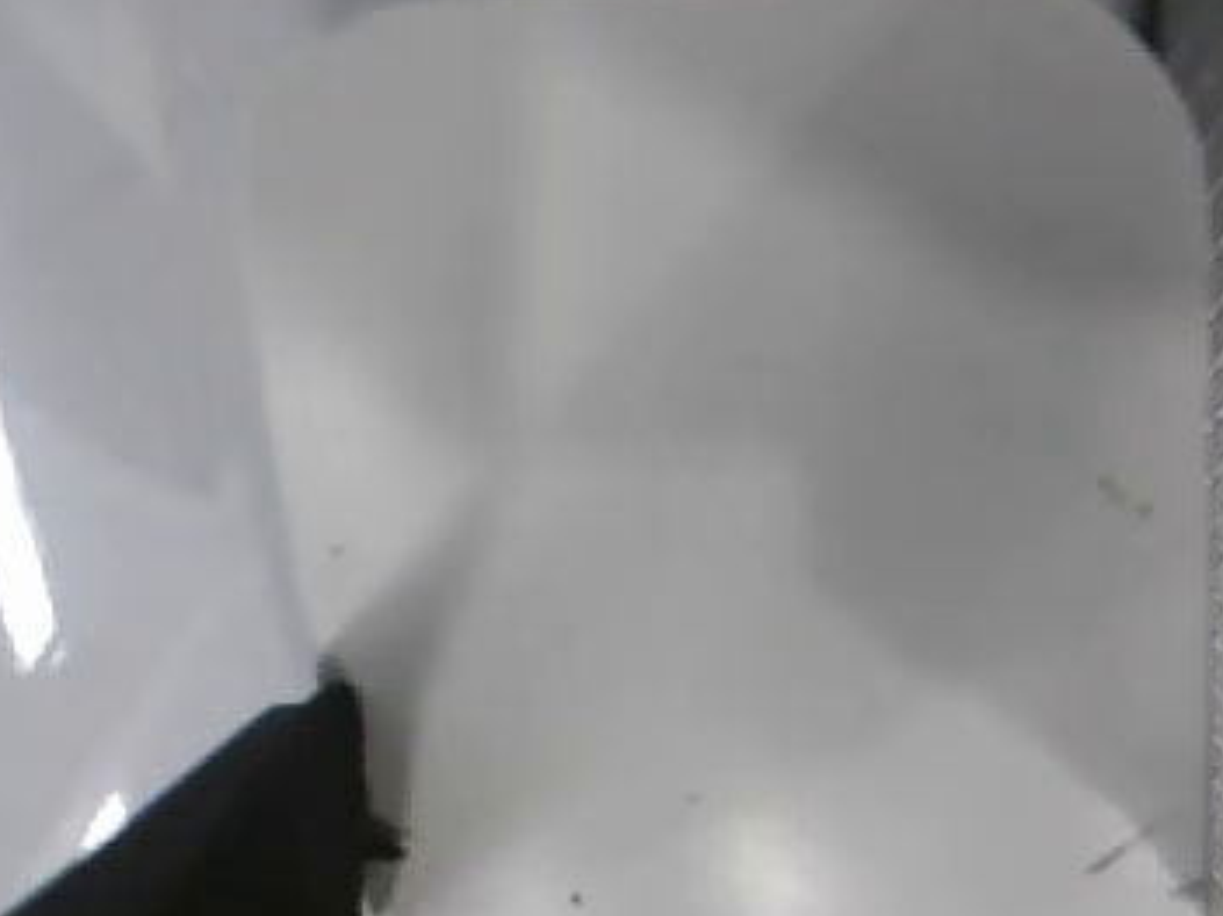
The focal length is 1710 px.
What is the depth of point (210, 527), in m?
0.165
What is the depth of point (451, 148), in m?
0.116
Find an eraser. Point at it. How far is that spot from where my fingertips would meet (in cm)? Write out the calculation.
Where the fingertips would meet: pixel (810, 807), depth ≈ 12.1 cm
Eraser: pixel (750, 548), depth ≈ 12.2 cm
Forward = object depth − fingertip depth = 12.2 − 12.1 = 0.1 cm
Right of the fingertips ≈ -0.4 cm
Down from the fingertips ≈ -1.8 cm
Straight-line distance = √(forward² + right² + down²) = √(0.1² + (-0.4)² + (-1.8)²) = 1.8 cm
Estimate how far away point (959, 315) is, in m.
0.117
